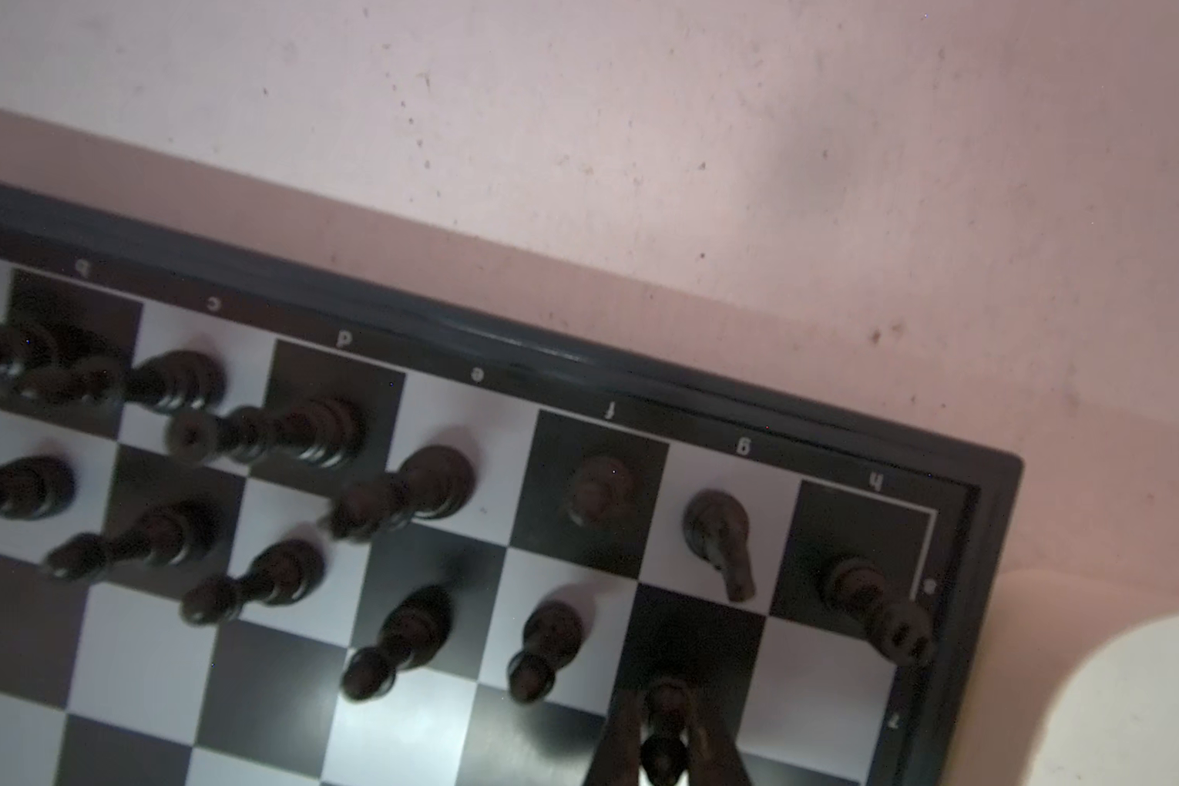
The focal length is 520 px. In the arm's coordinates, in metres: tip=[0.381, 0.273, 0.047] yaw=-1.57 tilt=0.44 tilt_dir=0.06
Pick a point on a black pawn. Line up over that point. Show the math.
Black pawn: at (664, 751)
Spot straight below the gripper: (653, 718)
Gap right in the image ≈ 0.002 m
Gap up in the image ≈ -0.001 m
Image right, in the arm's axes = (cos(yaw), sin(yaw)) = (cos(-1.57), sin(-1.57)) = (0.001, -1.000)
Image up, in the arm's axes = (-sin(yaw), cos(yaw)) = (1.000, 0.001)
Move = gap right × image right + gap up × image up = 0.002 × (0.001, -1.000) + (-0.001) × (1.000, 0.001) = (-0.001, -0.002) m
Goal = tip + move = (0.381, 0.273) + (-0.001, -0.002) = (0.380, 0.271) m
Distance to move = √((-0.001)² + (-0.002)²) = 0.002 m
Lined up already (within 0.02 m)? 0.002 < 0.02, so yes
